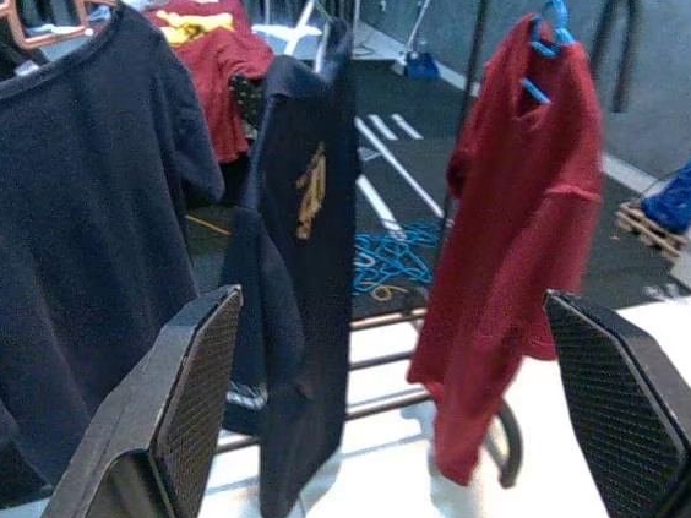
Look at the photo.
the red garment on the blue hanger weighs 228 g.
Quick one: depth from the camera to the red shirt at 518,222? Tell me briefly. I'd say 0.580 m.
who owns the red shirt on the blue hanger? i can't tell who owns it from the photo.
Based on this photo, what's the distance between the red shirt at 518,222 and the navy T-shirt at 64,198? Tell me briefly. Just about 0.468 m.
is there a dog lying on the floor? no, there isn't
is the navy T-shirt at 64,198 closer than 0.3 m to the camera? no
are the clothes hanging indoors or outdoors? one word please indoors
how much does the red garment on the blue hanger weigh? 228 g
